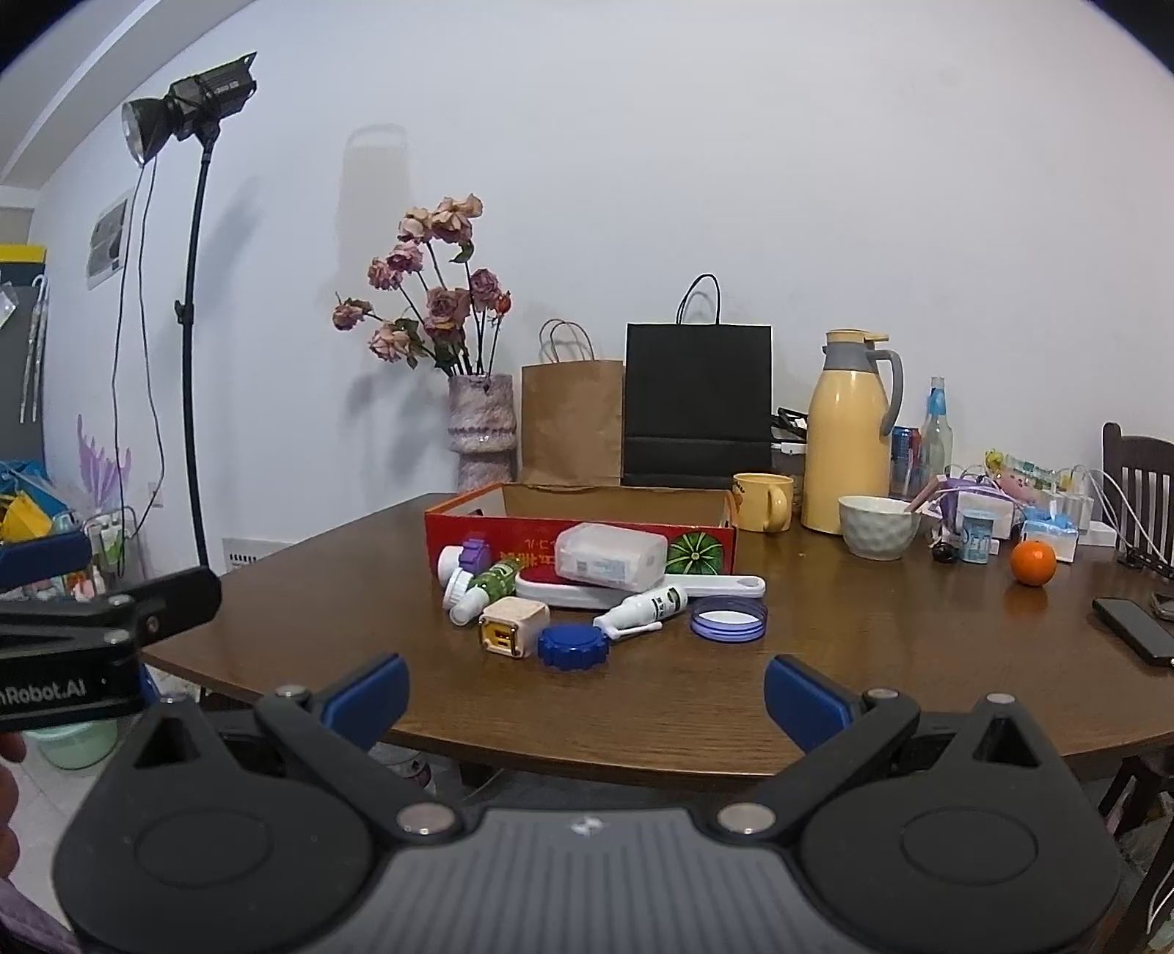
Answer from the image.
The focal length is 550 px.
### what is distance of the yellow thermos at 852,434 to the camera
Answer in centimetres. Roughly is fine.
about 73 centimetres

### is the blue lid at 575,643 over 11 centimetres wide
no

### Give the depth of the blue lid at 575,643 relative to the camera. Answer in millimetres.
about 394 millimetres

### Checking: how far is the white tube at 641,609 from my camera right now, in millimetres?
about 447 millimetres

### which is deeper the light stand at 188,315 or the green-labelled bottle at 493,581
the light stand

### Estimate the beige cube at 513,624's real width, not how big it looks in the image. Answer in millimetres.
about 47 millimetres

